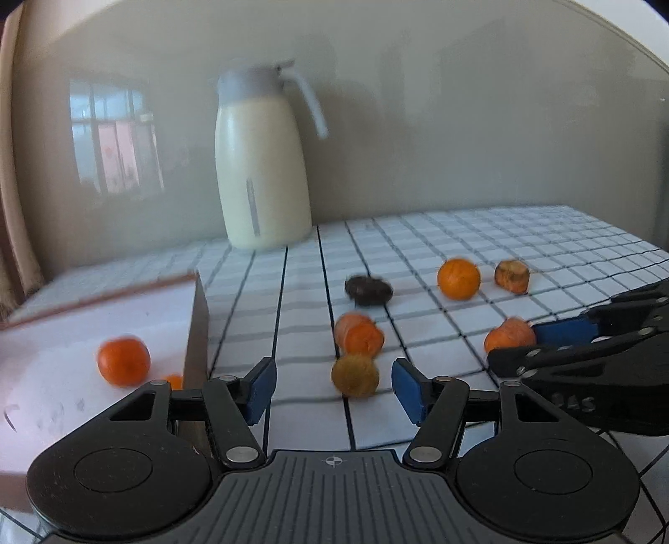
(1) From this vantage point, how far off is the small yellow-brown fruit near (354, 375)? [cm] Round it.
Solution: Depth: 17 centimeters.
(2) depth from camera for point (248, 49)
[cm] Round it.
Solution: About 40 centimeters.
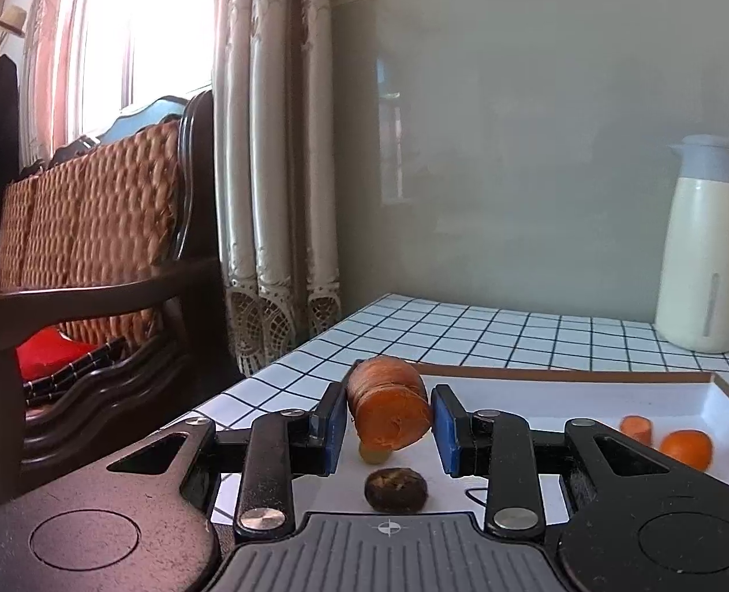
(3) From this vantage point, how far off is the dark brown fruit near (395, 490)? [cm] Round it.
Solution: Depth: 24 centimeters.
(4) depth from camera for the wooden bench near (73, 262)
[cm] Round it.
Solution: About 94 centimeters.
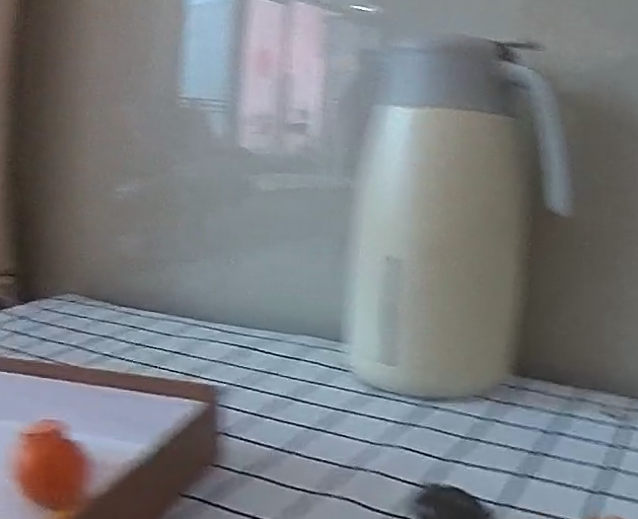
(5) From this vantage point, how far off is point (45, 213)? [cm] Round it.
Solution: Depth: 91 centimeters.
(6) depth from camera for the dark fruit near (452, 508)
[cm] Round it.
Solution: About 33 centimeters.
